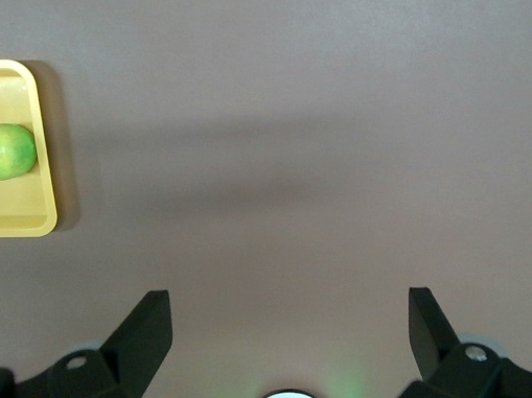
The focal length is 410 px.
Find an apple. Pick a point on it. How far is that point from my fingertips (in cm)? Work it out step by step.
Where the fingertips would meet: at (290, 296), depth ≈ 16.4 cm
Apple: at (4, 153), depth ≈ 54.1 cm
Forward = object depth - fingertip depth = 54.1 - 16.4 = 37.7 cm
Right of the fingertips ≈ -41.1 cm
Down from the fingertips ≈ -5.4 cm
Distance = √(forward² + right² + down²) = √(37.7² + (-41.1)² + (-5.4)²) = 56.0 cm
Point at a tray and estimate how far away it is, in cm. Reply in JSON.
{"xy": [23, 221], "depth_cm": 61.9}
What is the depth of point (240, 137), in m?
0.598
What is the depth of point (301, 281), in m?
0.646
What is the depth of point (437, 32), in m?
0.559
